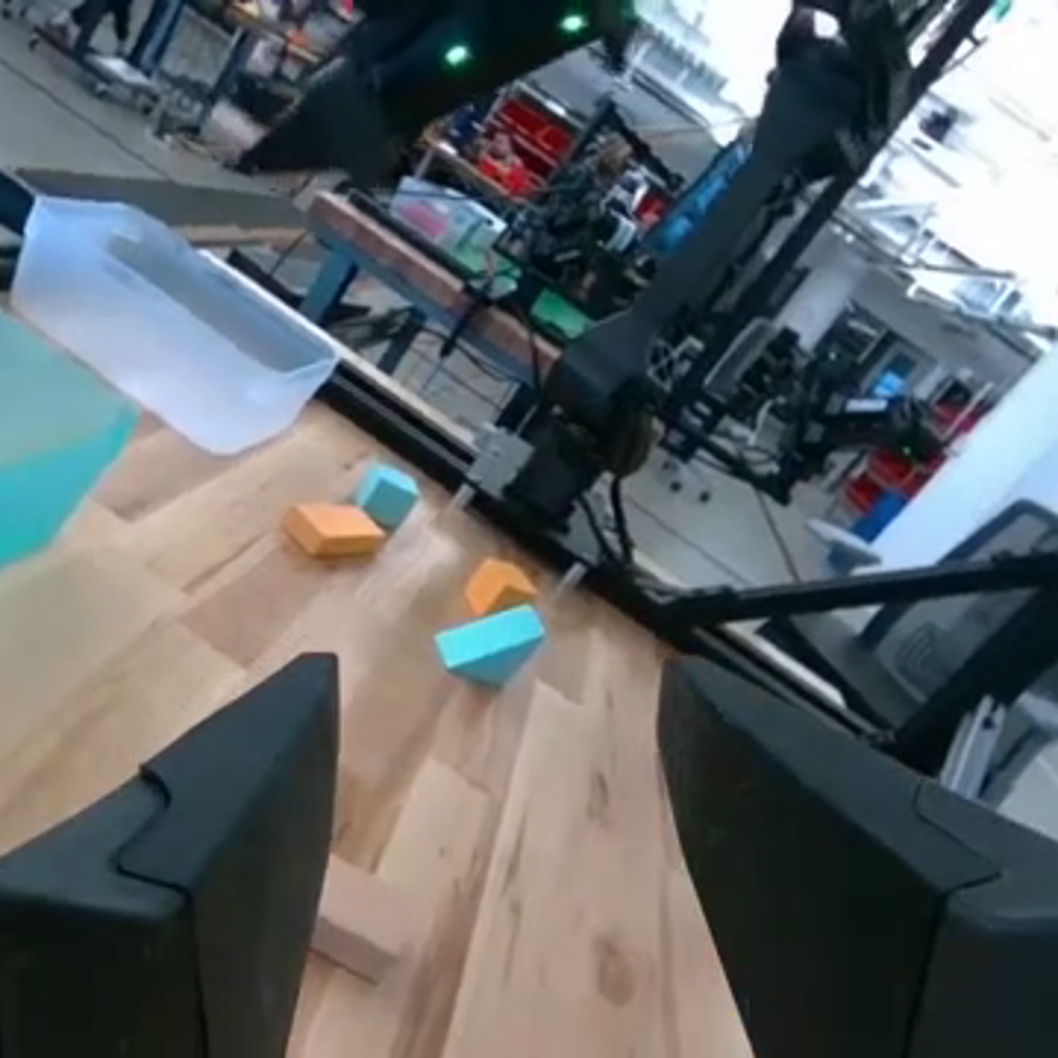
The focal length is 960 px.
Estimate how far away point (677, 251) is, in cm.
66.9
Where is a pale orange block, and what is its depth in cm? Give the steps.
Position in the image: (368, 924)
Edge pixels: (335, 962), (380, 883)
Apparent size = √((380 − 335)² + (962 − 883)²) = 91 px
True size ≈ 3.0 cm
Depth = focal length × true size / apparent size = 960 × 3.0 / 91 = 31.6 cm
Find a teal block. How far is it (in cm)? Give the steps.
Position in the image: (486, 648)
Edge pixels: (446, 667), (541, 635)
Apparent size = √((541 − 446)² + (667 − 635)²) = 100 px
True size ≈ 5.6 cm
Depth = focal length × true size / apparent size = 960 × 5.6 / 100 = 53.8 cm
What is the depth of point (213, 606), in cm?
43.7
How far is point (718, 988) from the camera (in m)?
0.42
